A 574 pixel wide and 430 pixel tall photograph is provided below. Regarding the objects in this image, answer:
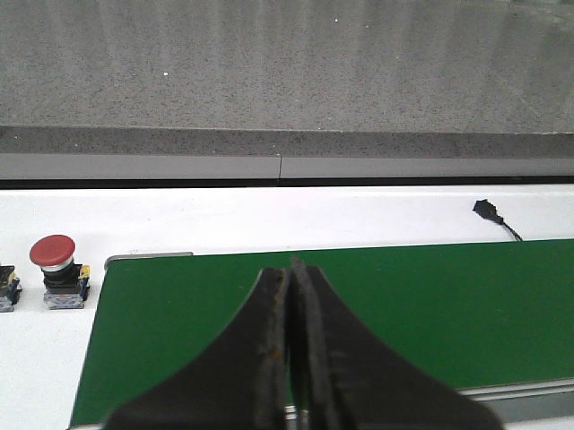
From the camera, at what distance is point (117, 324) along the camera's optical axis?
36.0 cm

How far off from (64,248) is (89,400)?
0.153 meters

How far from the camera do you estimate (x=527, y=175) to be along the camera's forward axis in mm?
672

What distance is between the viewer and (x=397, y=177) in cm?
64.6

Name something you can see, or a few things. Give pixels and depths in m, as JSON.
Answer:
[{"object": "red button", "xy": [55, 260], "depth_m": 0.400}]

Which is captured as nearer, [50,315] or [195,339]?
[195,339]

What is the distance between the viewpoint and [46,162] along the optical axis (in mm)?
565

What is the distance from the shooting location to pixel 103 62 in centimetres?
66.3

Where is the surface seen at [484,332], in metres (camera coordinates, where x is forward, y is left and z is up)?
(0.378, -0.168, -0.117)

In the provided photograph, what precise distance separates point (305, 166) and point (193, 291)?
0.276 metres

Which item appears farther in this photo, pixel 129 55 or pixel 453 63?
pixel 453 63

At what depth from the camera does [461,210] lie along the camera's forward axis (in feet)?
2.003

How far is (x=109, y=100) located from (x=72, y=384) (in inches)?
13.79

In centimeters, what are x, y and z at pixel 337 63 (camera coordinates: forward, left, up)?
(73.1, -8.3, 21.9)

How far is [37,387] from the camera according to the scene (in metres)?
0.383

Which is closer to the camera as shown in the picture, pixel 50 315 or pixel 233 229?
pixel 50 315

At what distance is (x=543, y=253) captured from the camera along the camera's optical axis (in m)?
0.458

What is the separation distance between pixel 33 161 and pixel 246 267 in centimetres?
33.7
